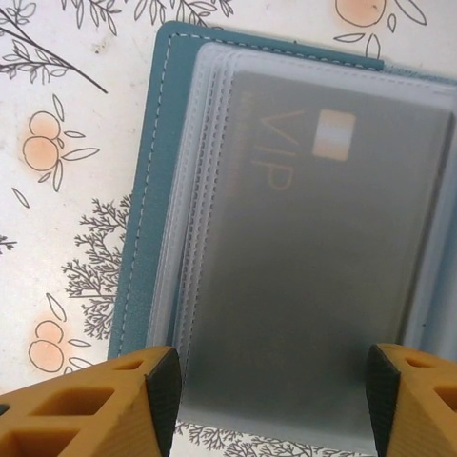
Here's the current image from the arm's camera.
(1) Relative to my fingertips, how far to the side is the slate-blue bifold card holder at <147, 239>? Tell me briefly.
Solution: 3.4 cm to the left, roughly.
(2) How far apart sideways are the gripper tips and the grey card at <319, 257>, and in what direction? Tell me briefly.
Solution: About 1.2 cm to the right.
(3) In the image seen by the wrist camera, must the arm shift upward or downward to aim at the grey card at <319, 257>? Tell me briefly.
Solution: Camera frame says up.
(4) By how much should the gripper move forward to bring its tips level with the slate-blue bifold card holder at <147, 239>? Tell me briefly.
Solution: Roughly 2.0 cm.
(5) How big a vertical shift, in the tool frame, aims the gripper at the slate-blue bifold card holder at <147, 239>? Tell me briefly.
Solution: Shift 2.5 cm up to line up.
